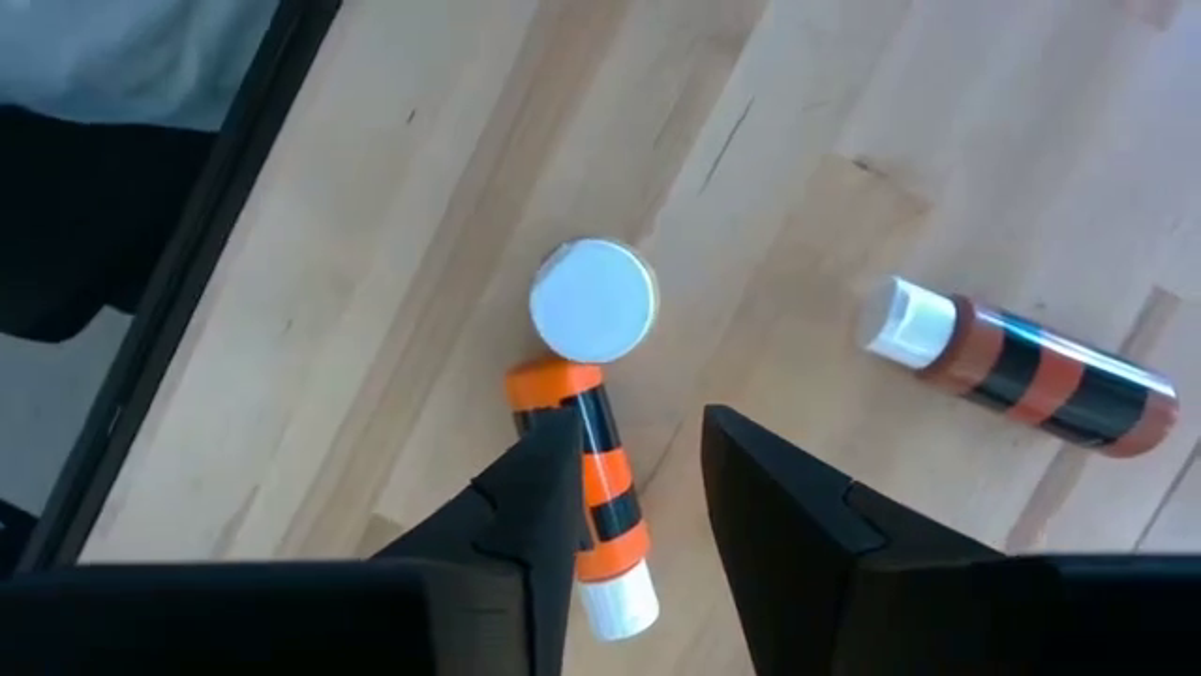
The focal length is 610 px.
Estimate the orange striped bottle at column 1044, row 378's real width, not how big it looks in the image.

Just about 3 centimeters.

